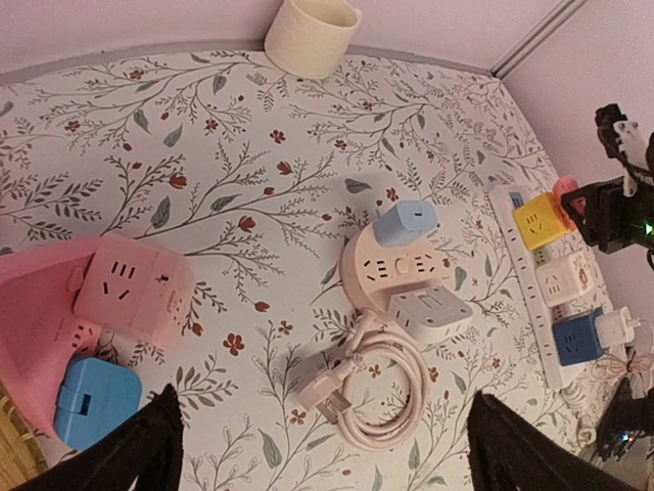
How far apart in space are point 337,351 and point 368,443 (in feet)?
0.282

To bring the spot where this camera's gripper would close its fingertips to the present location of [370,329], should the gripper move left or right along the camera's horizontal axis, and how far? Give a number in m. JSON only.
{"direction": "right", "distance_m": 0.042}

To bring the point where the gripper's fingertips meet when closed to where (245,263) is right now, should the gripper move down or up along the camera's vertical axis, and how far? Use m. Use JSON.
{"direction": "up", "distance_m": 0.033}

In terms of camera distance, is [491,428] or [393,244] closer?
[491,428]

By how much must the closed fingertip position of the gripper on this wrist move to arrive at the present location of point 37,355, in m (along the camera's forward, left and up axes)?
(0.048, 0.160, -0.012)

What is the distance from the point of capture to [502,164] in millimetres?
523

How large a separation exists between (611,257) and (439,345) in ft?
1.804

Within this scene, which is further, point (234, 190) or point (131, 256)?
point (234, 190)

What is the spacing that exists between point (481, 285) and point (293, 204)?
24.9 centimetres

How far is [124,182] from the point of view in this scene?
0.269 metres

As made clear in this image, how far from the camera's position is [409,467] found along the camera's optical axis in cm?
27.7

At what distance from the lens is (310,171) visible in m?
0.353

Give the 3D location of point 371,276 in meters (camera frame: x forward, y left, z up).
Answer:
(0.302, -0.041, -0.031)

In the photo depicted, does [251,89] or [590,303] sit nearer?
[251,89]

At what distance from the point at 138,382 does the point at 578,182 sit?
85.0cm

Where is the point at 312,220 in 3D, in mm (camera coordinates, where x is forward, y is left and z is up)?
(332, 12, 20)

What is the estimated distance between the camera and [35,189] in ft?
0.756

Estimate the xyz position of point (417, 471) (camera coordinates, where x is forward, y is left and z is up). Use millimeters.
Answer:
(278, -90, -221)

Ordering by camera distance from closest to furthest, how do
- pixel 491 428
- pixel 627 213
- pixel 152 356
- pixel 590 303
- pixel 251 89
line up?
pixel 491 428 → pixel 152 356 → pixel 627 213 → pixel 251 89 → pixel 590 303

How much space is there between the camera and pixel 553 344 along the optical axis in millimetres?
382

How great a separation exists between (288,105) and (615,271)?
0.728 metres

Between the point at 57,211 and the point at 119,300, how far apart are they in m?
0.131

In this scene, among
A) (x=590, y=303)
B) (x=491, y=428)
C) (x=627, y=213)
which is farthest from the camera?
(x=590, y=303)

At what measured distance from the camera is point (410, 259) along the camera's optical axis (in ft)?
1.071

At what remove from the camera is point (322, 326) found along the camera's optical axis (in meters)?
0.298

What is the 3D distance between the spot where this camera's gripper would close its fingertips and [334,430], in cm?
20.4

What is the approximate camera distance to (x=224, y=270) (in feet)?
0.920
